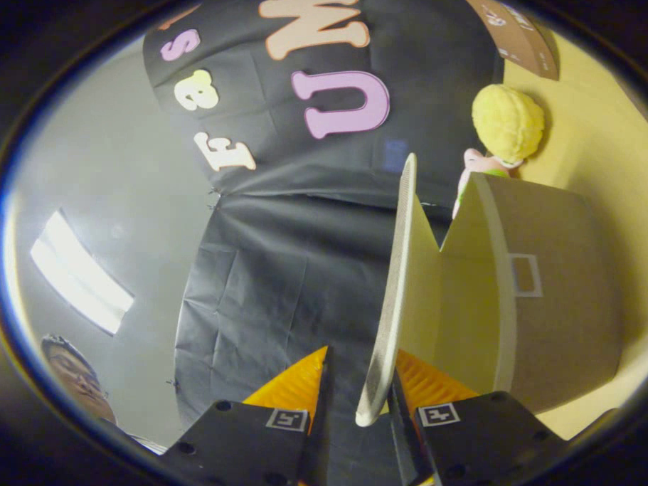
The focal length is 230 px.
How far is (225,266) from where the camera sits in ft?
3.62

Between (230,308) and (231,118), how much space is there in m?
0.97

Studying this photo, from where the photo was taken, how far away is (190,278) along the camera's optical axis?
1154 mm

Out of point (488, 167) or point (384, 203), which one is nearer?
point (488, 167)

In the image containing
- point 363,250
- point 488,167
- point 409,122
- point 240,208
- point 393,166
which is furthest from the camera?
point 240,208

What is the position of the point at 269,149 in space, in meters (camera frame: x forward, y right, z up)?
(0.942, -0.250, 0.470)

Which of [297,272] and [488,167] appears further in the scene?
[297,272]

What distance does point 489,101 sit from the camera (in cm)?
23.7

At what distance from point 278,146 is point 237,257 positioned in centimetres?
62.0

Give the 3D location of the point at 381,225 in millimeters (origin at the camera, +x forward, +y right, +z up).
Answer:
(913, 229, 80)

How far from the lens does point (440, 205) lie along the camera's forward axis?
84.8 cm

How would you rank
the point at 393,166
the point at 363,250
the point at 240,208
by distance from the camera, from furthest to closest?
the point at 240,208
the point at 363,250
the point at 393,166

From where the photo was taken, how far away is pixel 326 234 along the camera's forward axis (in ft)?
3.27

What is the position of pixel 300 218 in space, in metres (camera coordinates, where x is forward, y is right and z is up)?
(1.061, -0.109, 0.127)

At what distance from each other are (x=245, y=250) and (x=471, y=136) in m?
1.09

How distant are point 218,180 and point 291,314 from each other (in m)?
1.01

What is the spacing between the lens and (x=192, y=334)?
3.263ft

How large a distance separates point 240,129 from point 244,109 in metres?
0.13

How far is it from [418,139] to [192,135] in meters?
1.11

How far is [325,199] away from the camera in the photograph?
1.05 m

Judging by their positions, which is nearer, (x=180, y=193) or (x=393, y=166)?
(x=393, y=166)

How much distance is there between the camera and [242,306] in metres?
0.97

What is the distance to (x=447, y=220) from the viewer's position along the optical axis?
839 mm
